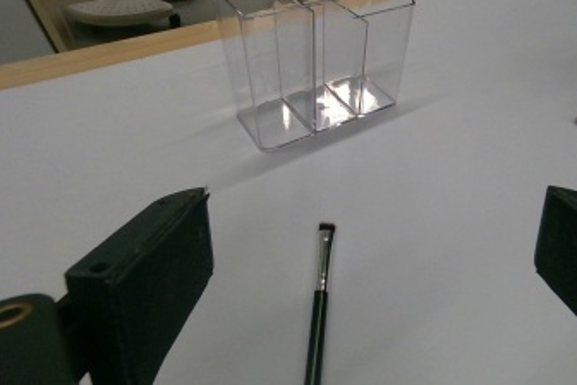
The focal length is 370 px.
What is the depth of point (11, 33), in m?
1.107
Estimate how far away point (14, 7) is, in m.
1.073
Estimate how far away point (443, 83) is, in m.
0.349
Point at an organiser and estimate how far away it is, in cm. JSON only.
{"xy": [315, 38], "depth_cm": 23.5}
